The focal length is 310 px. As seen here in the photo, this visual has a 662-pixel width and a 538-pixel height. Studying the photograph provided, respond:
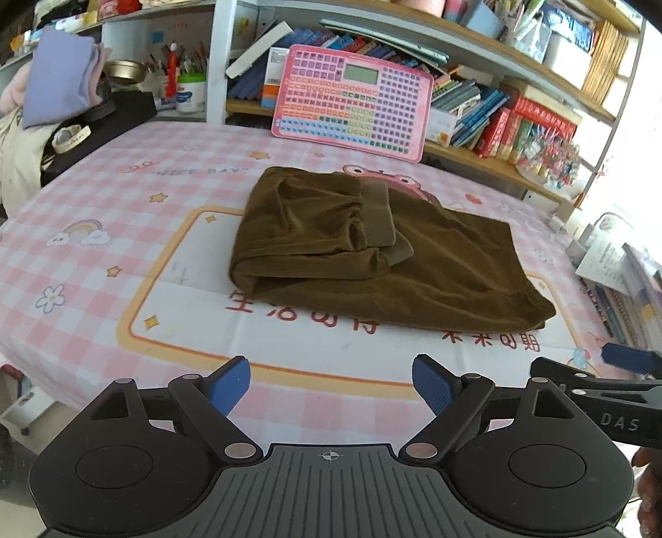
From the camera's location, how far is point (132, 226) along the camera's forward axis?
0.301 m

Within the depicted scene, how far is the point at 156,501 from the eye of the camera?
4.0 cm

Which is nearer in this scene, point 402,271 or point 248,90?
point 402,271

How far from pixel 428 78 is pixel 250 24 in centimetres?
49.1

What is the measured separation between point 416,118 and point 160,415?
66.0 centimetres

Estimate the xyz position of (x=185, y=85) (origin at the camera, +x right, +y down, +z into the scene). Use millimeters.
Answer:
(-352, -479, 568)

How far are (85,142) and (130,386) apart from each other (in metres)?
0.603

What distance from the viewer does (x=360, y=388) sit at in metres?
0.223

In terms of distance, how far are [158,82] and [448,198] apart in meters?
0.797

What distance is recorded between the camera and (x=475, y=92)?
0.551m

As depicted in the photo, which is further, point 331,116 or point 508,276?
point 331,116

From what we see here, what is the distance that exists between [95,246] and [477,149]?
789mm

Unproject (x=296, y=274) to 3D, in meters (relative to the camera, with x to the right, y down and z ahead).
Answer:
(-0.030, -0.009, 0.259)

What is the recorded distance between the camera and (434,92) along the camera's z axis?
57.6cm

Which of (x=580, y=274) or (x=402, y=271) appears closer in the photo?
(x=402, y=271)

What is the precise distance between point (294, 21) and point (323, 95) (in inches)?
14.38

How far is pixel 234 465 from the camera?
0.055 m

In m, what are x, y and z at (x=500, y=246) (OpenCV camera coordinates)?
(0.235, -0.054, 0.384)

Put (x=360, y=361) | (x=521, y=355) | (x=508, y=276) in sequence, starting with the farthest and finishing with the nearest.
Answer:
(x=508, y=276)
(x=521, y=355)
(x=360, y=361)

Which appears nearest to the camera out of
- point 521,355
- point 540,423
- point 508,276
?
point 540,423

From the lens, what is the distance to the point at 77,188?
33.9 centimetres

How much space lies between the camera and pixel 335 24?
0.467 metres

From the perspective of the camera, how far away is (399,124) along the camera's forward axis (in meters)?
0.565
